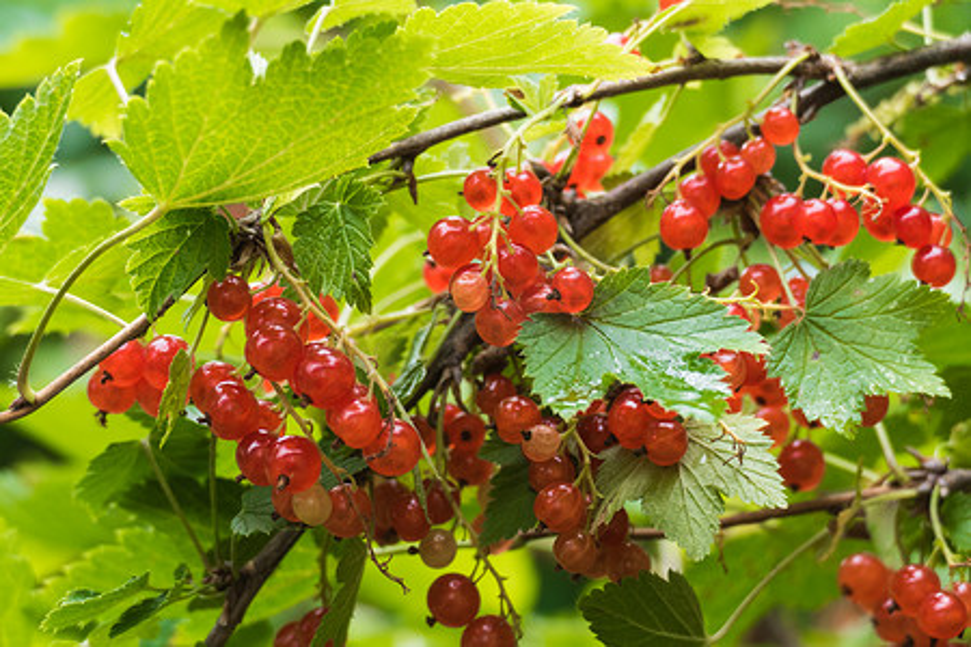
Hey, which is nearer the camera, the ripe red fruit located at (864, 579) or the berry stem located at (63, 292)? berry stem
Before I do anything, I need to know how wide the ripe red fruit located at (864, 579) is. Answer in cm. 1.0
